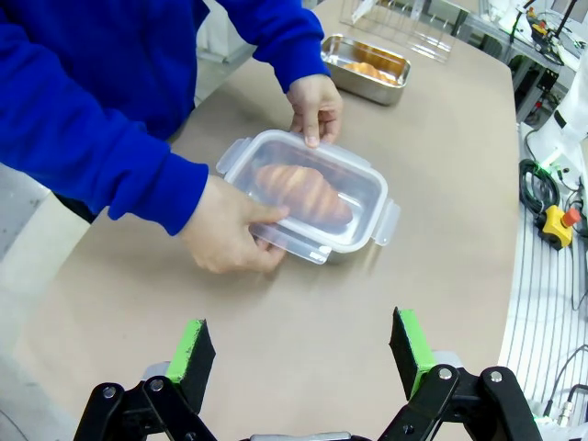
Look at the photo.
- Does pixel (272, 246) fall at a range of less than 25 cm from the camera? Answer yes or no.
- no
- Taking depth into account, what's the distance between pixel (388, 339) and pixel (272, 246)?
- 18.2 cm
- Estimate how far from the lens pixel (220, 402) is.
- 32.7 cm
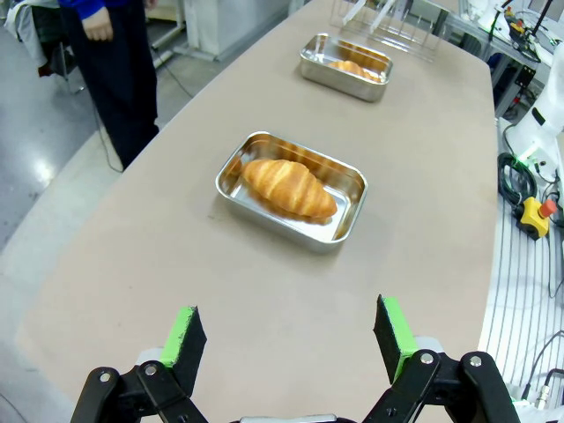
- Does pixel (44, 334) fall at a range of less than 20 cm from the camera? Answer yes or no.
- no
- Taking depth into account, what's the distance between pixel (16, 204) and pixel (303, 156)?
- 179.3 cm
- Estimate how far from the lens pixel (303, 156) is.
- 45.2 cm
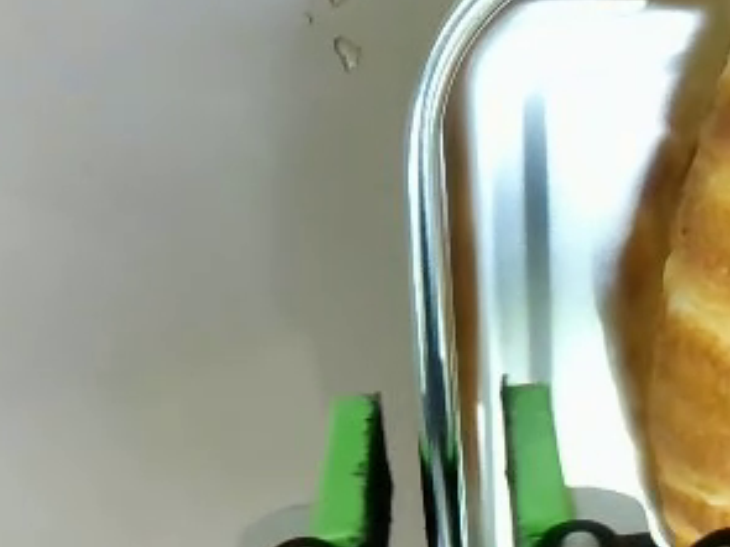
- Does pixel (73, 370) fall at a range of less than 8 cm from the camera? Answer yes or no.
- no
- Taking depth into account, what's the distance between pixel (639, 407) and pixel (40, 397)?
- 12.9 cm
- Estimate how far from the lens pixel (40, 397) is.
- 18.8 cm
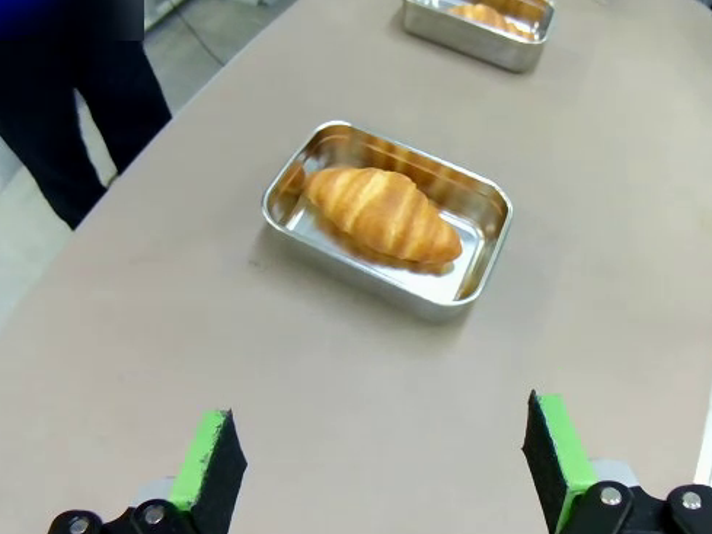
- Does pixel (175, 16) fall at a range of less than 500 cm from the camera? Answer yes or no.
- yes
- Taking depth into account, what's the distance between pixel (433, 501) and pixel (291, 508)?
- 10.2 cm
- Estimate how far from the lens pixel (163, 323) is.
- 40.8 cm
